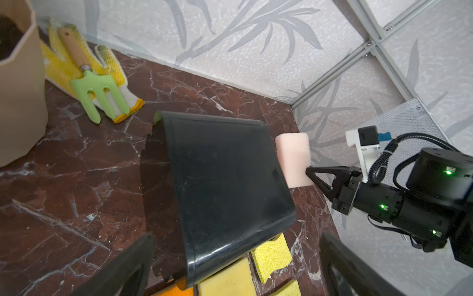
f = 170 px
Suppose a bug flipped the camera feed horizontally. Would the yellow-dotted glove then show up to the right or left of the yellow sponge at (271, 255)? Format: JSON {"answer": "right"}
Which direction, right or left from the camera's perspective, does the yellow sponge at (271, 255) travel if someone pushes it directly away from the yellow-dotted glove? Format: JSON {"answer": "right"}
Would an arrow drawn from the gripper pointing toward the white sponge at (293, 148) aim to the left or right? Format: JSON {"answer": "right"}
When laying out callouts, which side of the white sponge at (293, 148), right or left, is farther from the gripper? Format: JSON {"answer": "right"}
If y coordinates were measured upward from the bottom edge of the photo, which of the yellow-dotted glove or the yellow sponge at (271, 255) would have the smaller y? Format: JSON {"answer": "the yellow sponge"}
